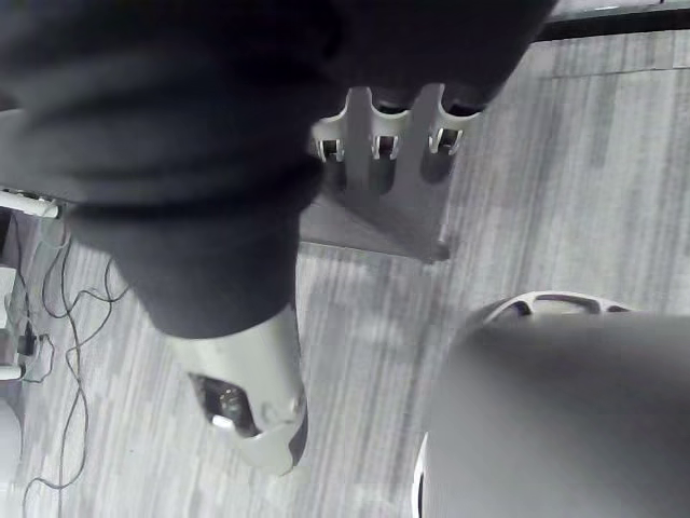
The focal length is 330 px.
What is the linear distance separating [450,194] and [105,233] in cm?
67.6

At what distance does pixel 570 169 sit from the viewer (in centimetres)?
56.4

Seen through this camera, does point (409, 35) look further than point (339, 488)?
No

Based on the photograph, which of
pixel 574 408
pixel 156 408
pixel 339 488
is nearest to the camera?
pixel 574 408

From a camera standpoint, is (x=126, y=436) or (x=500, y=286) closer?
(x=500, y=286)

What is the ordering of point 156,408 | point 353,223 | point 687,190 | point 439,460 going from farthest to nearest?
point 156,408
point 687,190
point 353,223
point 439,460

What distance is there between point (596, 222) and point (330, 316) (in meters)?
0.510

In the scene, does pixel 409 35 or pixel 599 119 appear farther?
pixel 599 119

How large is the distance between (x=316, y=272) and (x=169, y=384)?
54.9 centimetres

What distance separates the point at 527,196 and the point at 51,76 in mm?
678

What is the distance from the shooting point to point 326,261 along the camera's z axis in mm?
754

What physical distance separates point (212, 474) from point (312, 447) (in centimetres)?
30.1

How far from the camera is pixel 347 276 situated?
2.369 feet

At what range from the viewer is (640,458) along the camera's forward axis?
0.094 metres

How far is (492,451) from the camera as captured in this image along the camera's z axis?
8.9 centimetres

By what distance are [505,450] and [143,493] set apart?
1.146 metres

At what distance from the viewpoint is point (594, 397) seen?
0.273ft

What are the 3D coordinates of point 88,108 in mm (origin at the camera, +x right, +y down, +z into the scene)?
(-27, -18, 36)

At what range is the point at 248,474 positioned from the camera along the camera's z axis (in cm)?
75.2

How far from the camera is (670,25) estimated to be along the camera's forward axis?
46.7 cm

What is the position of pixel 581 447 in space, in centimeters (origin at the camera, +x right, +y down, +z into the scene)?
(8.0, 5.7, 10.5)

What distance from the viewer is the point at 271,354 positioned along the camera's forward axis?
0.176 ft

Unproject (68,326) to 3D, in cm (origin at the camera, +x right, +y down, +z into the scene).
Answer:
(-99.1, 21.1, 122.1)
